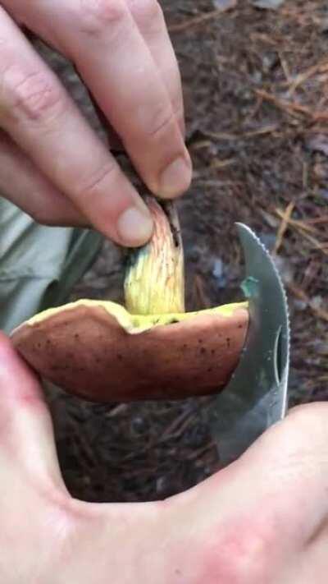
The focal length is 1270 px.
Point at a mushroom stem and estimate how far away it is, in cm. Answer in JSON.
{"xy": [157, 267], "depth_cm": 41.0}
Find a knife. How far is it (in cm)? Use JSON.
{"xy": [257, 358], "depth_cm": 37.6}
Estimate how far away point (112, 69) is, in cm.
38.2
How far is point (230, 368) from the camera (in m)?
0.376
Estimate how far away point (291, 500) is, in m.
0.320
